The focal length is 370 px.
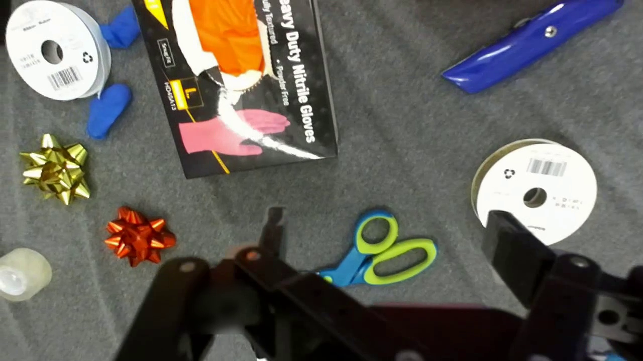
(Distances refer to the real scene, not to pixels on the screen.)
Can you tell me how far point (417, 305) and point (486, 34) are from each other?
279mm

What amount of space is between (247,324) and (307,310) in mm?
40

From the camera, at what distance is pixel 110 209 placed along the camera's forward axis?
0.39 meters

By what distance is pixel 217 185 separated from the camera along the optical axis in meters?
0.38

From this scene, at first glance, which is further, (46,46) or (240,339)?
(240,339)

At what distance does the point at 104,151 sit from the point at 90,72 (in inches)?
3.20

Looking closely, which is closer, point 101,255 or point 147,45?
point 147,45

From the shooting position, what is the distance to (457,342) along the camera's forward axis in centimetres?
8.4

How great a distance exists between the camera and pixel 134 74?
1.125ft

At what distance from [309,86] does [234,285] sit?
198mm

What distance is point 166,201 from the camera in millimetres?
386

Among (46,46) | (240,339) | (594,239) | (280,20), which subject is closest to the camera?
(280,20)

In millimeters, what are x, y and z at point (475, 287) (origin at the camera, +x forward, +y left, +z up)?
(392, -163, -112)

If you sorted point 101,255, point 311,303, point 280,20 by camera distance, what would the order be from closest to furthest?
point 311,303
point 280,20
point 101,255

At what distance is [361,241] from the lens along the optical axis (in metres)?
0.38

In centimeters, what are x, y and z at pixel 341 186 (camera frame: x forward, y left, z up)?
(37.0, -2.0, -0.4)

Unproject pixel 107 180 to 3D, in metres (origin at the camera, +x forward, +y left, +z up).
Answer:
(0.382, 0.222, 0.001)

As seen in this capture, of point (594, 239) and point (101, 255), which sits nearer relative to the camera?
point (594, 239)

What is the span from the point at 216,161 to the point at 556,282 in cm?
25.9

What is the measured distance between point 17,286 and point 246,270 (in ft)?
1.41

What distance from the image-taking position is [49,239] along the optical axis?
0.41 meters

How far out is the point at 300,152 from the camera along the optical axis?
0.981 ft

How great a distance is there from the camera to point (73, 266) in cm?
42.4
